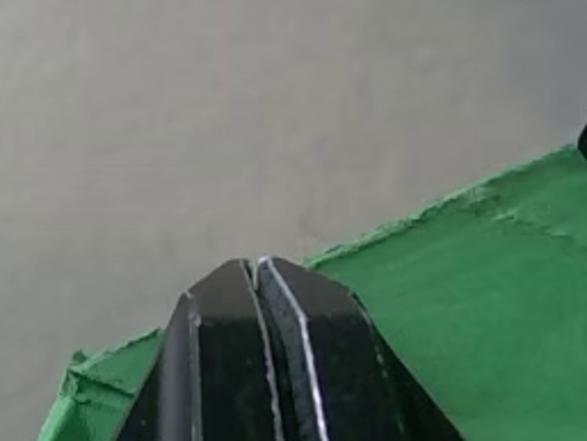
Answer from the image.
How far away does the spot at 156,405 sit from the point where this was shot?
approximately 6.9 cm

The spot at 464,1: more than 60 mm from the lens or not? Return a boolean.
true

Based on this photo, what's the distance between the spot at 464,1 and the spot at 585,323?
approximately 4.6 cm

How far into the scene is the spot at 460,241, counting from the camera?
approximately 10.8 cm

